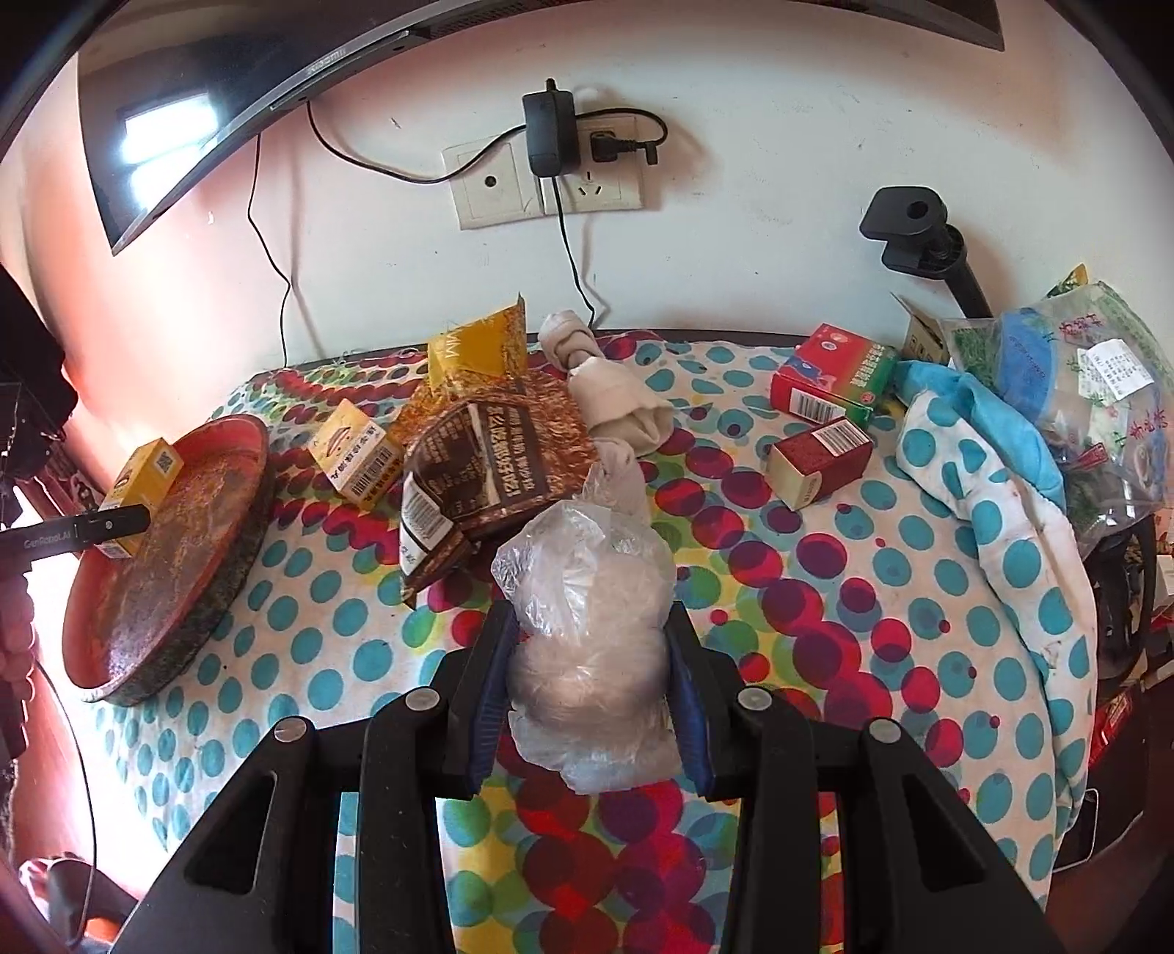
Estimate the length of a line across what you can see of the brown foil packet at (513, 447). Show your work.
Physical size ≈ 10.5 cm
Edges: (401, 521), (576, 406)
Size in pixels = √((576 − 401)² + (521 − 406)²) = 209 px
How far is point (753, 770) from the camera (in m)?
0.061
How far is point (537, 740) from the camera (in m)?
0.097
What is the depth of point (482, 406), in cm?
20.8
